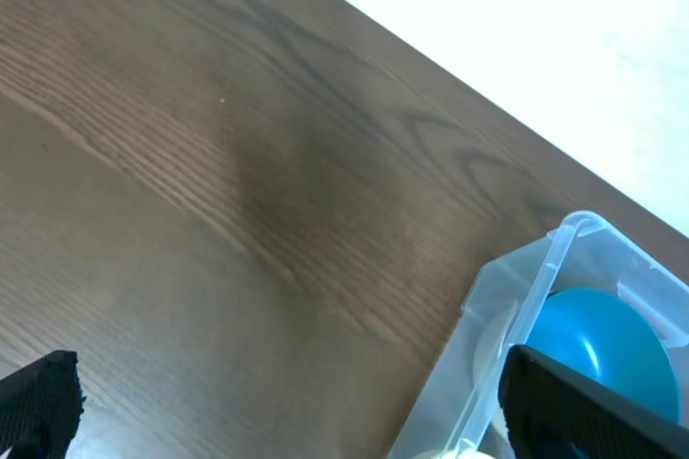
Prompt: Can you confirm the container at column 585, row 255 lies to the right of the end effector? Answer in JSON.
Response: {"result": true}

Prompt: Quick check: fingertips to the container at column 585, row 255, along the approach axis, how far? (in metres) Answer in JSON.
Response: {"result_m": 0.279}

